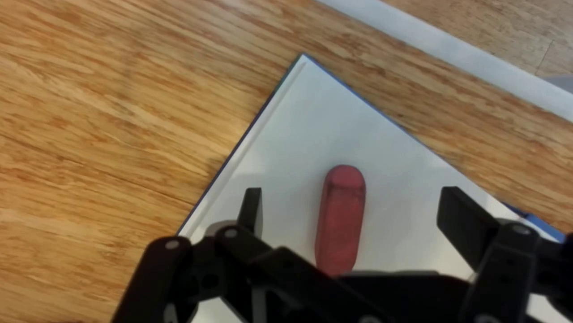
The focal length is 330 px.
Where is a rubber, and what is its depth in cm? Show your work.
Pixel: (341, 220)
Opposite edges: (318, 217), (362, 223)
Apparent size = √((362 - 318)² + (223 - 217)²) = 44 px
Real size ≈ 2.2 cm
Distance = focal length · real size / apparent size = 330 · 2.2 / 44 = 16.5 cm
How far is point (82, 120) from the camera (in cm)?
18.9
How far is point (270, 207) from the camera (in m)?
0.198
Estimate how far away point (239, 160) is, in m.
0.193
